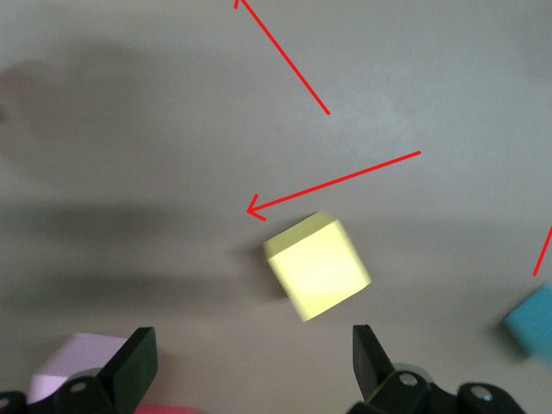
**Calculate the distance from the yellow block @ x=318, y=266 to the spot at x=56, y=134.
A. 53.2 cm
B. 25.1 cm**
B. 25.1 cm

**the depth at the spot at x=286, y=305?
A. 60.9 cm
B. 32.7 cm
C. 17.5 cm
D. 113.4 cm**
B. 32.7 cm

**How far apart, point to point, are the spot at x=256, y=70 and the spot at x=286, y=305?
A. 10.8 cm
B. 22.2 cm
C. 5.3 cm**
B. 22.2 cm

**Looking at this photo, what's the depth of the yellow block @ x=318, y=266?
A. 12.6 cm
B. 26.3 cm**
B. 26.3 cm

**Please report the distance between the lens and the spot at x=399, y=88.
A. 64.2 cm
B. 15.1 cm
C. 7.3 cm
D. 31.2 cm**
D. 31.2 cm

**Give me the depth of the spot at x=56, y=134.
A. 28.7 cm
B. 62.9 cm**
A. 28.7 cm

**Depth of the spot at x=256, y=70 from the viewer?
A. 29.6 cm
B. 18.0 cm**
A. 29.6 cm

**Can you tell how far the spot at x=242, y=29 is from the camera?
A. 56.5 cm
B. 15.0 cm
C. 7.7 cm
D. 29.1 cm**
D. 29.1 cm

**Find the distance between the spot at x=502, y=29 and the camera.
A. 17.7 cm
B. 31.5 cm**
B. 31.5 cm

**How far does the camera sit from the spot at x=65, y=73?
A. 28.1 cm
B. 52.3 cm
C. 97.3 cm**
A. 28.1 cm

